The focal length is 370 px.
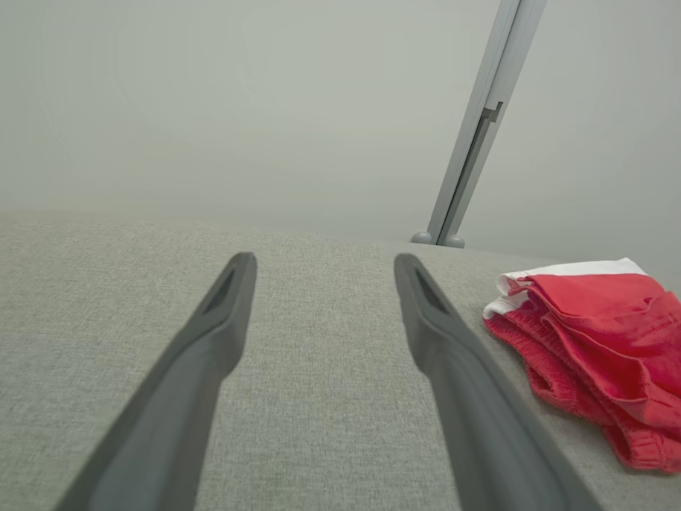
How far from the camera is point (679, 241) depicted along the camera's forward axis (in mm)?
764

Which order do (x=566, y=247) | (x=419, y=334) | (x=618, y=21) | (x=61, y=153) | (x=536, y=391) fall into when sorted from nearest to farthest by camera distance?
(x=419, y=334), (x=536, y=391), (x=618, y=21), (x=61, y=153), (x=566, y=247)

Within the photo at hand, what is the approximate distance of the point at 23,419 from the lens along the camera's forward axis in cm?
18.0

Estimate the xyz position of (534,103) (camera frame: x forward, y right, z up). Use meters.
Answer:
(0.606, 0.331, 0.260)

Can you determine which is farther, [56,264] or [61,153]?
[61,153]

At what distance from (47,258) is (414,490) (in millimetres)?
323

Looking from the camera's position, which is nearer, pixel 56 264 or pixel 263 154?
pixel 56 264

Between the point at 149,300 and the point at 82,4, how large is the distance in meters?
0.526

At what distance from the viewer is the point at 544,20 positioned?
0.540 metres

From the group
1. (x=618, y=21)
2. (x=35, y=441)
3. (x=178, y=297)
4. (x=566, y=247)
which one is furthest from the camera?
(x=566, y=247)

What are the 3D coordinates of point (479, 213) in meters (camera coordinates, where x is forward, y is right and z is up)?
(0.715, 0.274, 0.083)

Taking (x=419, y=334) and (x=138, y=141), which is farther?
(x=138, y=141)

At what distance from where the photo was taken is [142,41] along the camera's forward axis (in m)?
0.530

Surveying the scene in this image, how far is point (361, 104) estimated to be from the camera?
0.594 meters

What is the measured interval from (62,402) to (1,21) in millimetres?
648

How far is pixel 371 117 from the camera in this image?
605 millimetres

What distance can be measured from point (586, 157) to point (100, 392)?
789 mm

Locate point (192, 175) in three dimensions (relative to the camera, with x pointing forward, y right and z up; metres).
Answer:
(0.646, -0.268, 0.145)

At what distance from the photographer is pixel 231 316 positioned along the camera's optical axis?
82 mm

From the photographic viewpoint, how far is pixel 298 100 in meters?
0.586

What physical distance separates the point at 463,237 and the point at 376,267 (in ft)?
1.463

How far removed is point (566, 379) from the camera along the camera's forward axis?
0.225 metres

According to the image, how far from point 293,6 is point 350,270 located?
42.7 cm
